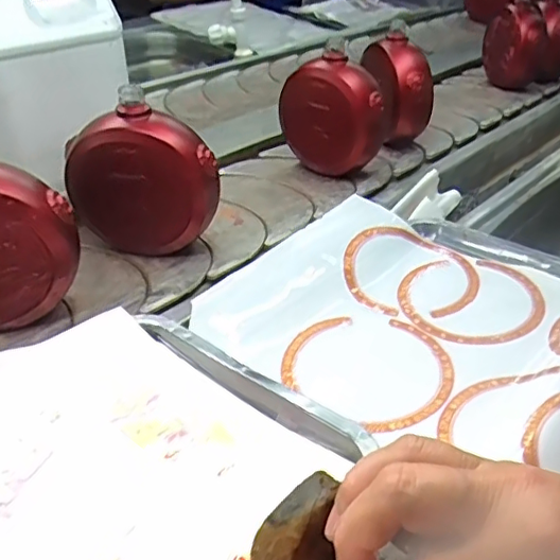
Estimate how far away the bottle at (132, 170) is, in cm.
59.6
